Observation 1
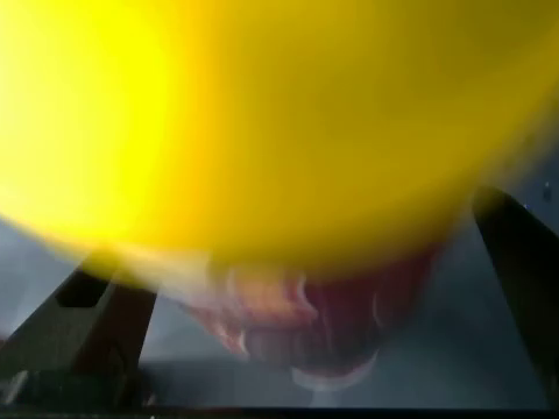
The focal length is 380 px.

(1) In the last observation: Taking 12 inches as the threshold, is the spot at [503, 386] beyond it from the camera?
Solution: no
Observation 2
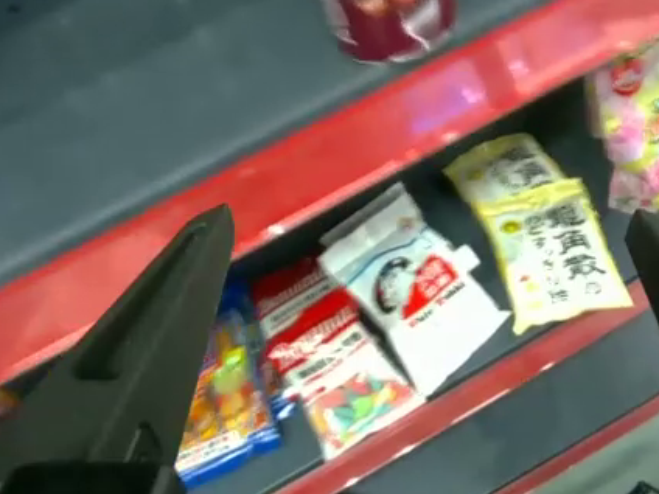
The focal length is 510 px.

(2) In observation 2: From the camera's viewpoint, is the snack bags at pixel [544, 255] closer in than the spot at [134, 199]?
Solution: no
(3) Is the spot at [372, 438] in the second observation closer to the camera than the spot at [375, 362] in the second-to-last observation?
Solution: no
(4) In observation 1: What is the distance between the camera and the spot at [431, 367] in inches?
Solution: roughly 7.9 inches
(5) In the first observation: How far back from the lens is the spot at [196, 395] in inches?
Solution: roughly 8.0 inches
